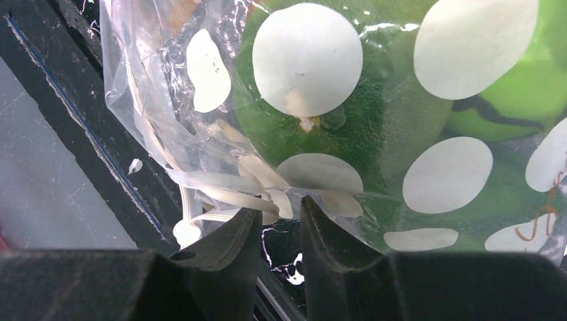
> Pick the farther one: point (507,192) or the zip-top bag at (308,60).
It's point (507,192).
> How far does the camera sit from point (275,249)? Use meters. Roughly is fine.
Point (275,249) sits about 0.26 meters away.
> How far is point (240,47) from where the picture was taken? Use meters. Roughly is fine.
It's roughly 0.08 meters from the lens.
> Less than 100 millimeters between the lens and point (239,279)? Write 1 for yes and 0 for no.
1
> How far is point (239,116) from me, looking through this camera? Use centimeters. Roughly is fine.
Its depth is about 10 centimeters.
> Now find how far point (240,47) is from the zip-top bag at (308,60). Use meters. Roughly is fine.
Estimated: 0.02 meters.
